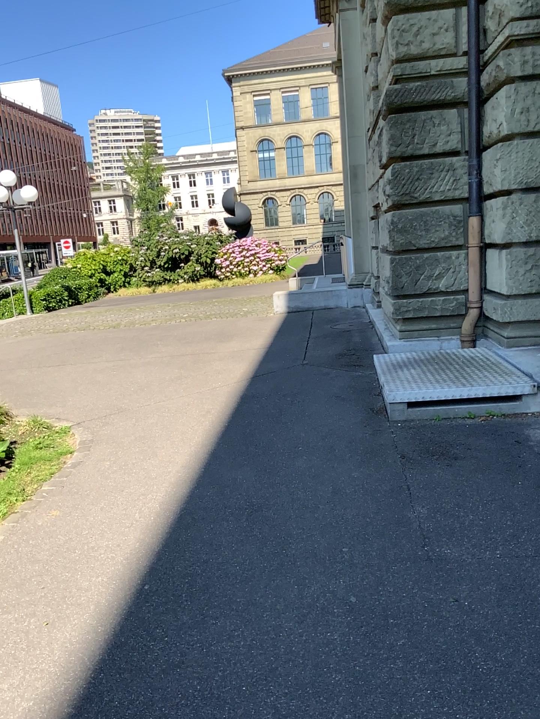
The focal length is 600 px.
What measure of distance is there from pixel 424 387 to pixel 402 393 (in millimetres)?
217

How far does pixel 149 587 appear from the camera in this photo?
272 centimetres

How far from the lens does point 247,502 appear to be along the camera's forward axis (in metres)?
3.49

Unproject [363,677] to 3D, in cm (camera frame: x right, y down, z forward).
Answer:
(32, 113, 206)

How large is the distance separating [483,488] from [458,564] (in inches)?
32.0

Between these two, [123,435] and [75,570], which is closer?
[75,570]

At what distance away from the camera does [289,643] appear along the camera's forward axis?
2.26 m

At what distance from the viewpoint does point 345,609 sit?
95.6 inches

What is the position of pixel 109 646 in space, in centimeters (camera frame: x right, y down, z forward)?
(-63, 116, 235)

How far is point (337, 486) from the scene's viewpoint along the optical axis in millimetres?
3594

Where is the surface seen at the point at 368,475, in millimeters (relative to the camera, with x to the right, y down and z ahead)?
(618, 765, 3705)

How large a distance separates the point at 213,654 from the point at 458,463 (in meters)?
2.09

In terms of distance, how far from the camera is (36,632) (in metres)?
2.49

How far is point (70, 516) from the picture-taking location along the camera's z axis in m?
3.51

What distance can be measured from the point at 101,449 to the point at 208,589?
2.22 meters

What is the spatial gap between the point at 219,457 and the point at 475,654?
2.40 meters

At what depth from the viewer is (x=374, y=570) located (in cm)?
268

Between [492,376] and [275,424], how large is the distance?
1.82m

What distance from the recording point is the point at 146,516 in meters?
3.41
